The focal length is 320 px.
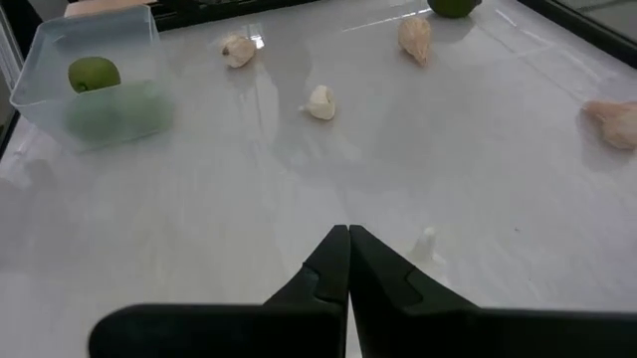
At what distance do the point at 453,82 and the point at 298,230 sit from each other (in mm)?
268

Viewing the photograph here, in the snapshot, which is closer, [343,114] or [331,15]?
[343,114]

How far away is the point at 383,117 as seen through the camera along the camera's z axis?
1.160ft

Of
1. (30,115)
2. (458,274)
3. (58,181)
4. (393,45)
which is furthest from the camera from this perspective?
(393,45)

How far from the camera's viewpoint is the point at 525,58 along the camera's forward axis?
1.347ft

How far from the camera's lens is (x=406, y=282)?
0.218 feet

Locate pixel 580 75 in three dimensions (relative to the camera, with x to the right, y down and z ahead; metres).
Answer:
(0.315, -0.127, 0.384)

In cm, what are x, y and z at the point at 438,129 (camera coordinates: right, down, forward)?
(12.6, -5.3, 33.8)

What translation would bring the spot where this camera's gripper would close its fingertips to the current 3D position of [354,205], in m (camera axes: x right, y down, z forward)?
(0.021, 0.003, 0.176)

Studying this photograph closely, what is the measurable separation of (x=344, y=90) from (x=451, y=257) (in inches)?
9.00

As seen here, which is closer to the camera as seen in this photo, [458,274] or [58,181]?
[458,274]

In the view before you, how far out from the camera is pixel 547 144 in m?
0.32

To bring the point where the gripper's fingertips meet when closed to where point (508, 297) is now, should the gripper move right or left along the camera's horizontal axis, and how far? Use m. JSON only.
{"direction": "right", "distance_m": 0.125}

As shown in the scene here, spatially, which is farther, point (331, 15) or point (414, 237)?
point (331, 15)

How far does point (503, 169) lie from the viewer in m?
0.30

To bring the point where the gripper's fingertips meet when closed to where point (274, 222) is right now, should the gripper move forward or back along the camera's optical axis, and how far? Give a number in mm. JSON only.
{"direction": "forward", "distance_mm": 169}

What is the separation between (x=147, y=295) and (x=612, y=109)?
446 mm

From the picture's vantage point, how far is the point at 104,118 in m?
0.32

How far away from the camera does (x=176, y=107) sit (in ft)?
1.27

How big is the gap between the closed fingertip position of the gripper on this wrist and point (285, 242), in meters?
0.17

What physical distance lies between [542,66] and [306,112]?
0.994 ft

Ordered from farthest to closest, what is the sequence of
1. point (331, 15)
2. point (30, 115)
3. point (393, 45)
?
point (331, 15)
point (393, 45)
point (30, 115)

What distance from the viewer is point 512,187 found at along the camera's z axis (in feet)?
0.94

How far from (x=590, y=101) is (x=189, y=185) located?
421mm

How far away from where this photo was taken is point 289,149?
331mm

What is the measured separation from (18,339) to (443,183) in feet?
1.16

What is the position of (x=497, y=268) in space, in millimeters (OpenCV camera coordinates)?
(135, 67, 242)
